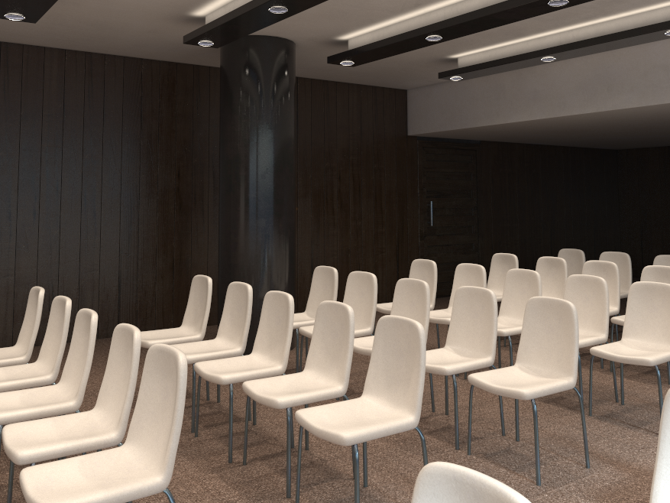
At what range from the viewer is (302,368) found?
6206mm

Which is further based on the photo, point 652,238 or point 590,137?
point 652,238

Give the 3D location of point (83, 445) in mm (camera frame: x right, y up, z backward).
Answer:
(-1070, -811, -3011)

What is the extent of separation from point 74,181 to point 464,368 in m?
4.87

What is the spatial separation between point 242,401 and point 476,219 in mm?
6591

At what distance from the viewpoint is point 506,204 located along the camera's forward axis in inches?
443

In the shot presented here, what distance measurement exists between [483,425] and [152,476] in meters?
2.66

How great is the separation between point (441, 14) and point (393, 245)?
4.72 meters

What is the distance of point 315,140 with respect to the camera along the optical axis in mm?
8989

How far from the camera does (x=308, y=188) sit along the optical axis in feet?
29.4

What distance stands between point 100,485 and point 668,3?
553cm

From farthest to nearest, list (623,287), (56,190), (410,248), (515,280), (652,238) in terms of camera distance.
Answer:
(652,238) > (410,248) > (623,287) > (56,190) > (515,280)

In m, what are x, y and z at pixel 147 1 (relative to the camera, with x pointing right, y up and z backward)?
(-1.56, 2.06, -5.31)

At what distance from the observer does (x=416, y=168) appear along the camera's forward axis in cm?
1008

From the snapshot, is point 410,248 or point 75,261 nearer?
point 75,261

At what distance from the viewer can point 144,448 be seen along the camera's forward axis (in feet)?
9.42

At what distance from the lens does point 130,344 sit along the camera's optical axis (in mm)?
3296

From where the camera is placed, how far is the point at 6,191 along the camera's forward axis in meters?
6.85

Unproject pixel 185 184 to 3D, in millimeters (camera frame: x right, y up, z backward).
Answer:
(-1788, 793, -7958)

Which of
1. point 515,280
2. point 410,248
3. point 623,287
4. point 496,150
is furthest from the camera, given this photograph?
point 496,150

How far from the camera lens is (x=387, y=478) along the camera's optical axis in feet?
12.6

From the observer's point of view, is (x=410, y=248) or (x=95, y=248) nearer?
(x=95, y=248)

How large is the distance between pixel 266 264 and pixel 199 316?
133 cm
